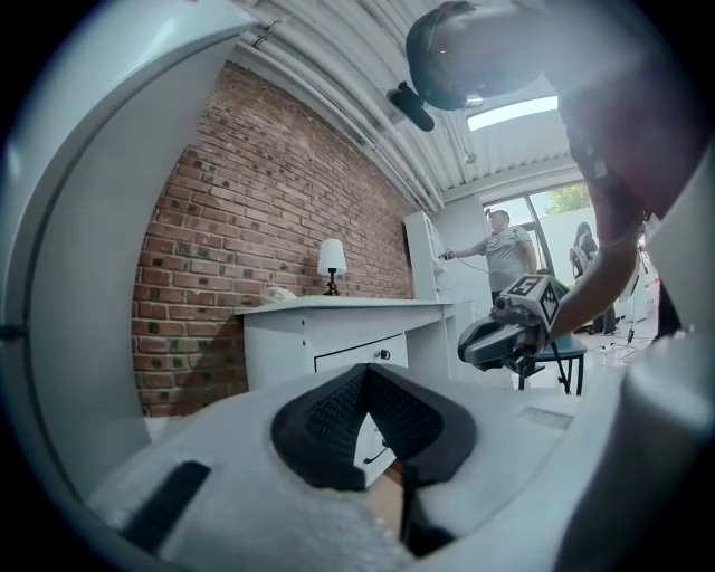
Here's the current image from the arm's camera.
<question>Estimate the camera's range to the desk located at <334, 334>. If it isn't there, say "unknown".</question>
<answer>29.2 cm</answer>
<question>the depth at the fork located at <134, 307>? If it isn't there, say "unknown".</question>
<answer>unknown</answer>
